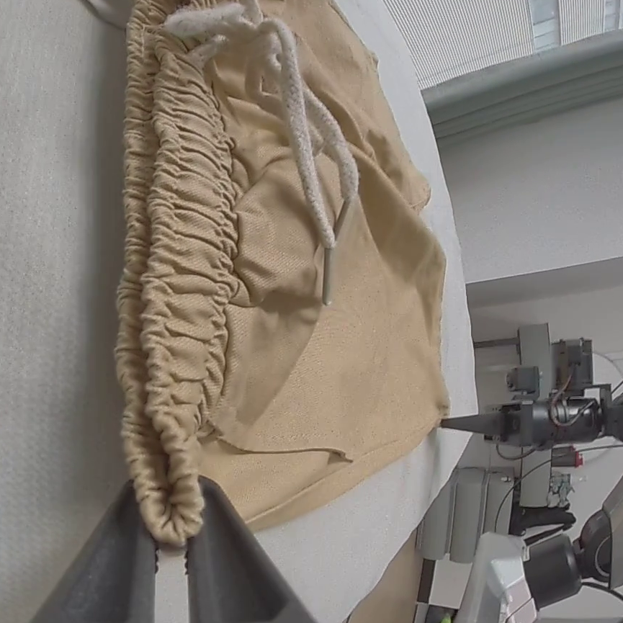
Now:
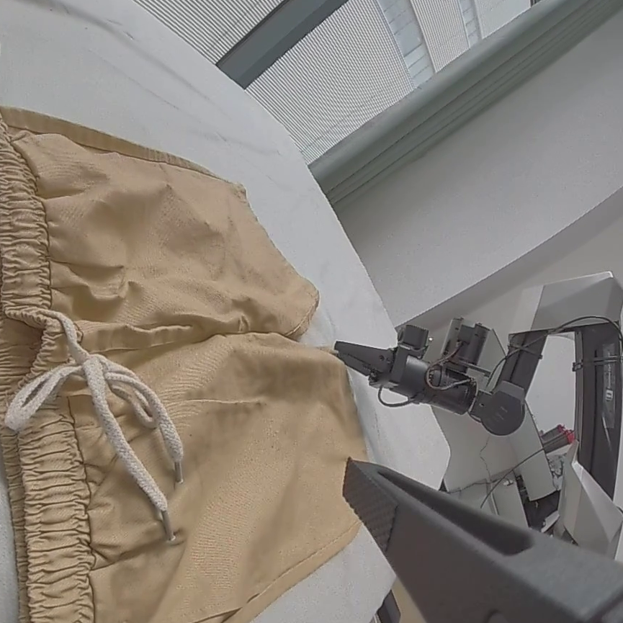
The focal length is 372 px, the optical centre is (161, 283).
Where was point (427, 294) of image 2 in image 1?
[496, 263]
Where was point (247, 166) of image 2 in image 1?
[375, 42]
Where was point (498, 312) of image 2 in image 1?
[554, 309]
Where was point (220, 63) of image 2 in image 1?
out of view
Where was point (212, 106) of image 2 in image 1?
out of view
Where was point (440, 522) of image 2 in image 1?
on the gripper
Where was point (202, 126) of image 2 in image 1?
out of view
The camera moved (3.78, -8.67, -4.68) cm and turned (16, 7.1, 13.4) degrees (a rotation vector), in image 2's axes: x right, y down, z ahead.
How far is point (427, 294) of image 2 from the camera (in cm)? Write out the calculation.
Match in image 1: (496, 263)
Lens distortion: too large to triangulate
Depth ≈ 172.2 cm
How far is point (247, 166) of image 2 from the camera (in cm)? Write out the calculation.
Match in image 1: (375, 42)
Lens distortion: too large to triangulate
Depth ≈ 70.0 cm
